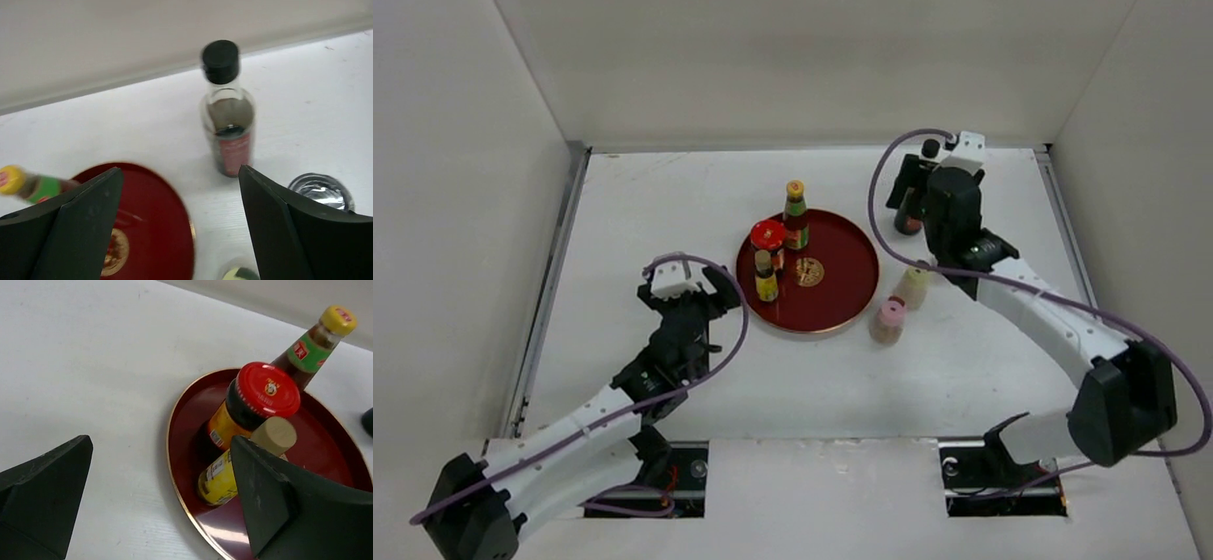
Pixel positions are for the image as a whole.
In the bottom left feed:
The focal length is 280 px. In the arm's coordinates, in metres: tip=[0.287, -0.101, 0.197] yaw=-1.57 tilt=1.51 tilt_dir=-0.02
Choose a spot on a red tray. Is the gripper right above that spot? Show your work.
Red tray: pixel (331, 450)
Going straight down, the gripper lands at: (113, 525)
Error right in the image ≈ 0.319 m
Error up in the image ≈ 0.128 m
Image right, in the arm's axes = (cos(yaw), sin(yaw)) = (cos(-1.57), sin(-1.57)) = (0.001, -1.000)
Image up, in the arm's axes = (-sin(yaw), cos(yaw)) = (1.000, 0.001)
Move = error right × image right + error up × image up = 0.319 × (0.001, -1.000) + 0.128 × (1.000, 0.001) = (0.128, -0.319) m
Goal = tip + move = (0.287, -0.101) + (0.128, -0.319) = (0.415, -0.420) m
Distance to move = √(0.128² + (-0.319)²) = 0.344 m
Lined up (within 0.02 m)? 0.344 ≥ 0.02, so no
